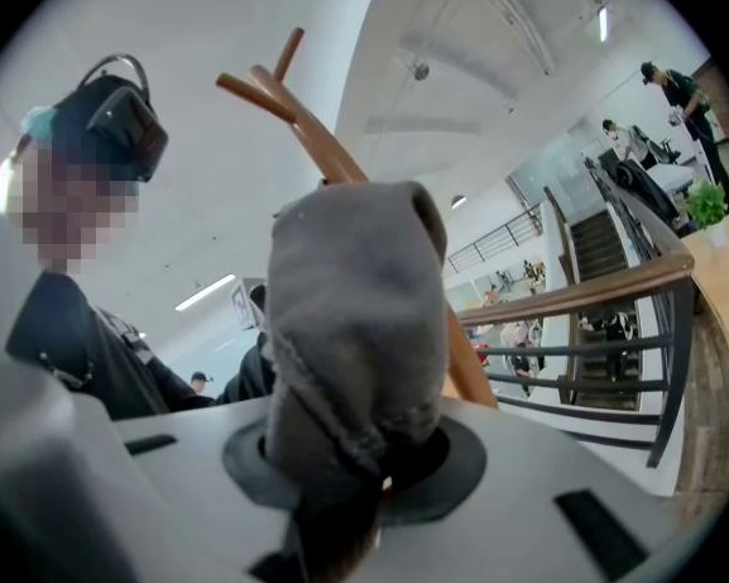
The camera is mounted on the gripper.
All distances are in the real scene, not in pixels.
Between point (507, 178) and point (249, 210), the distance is 7622 millimeters.
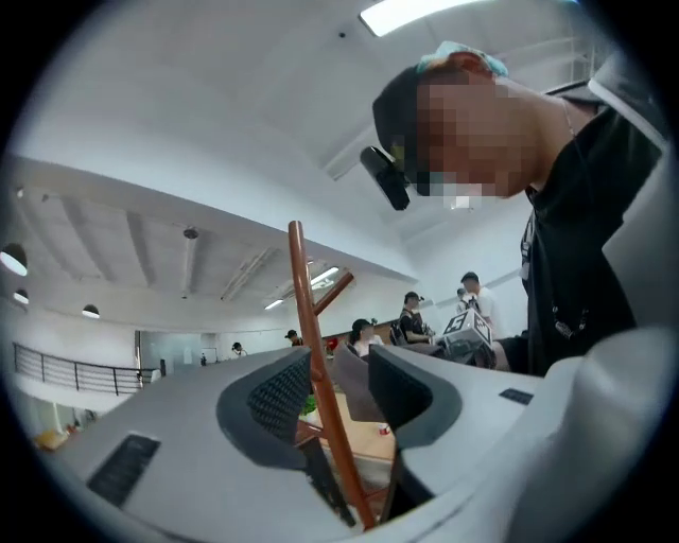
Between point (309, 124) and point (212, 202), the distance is 1529 millimeters.
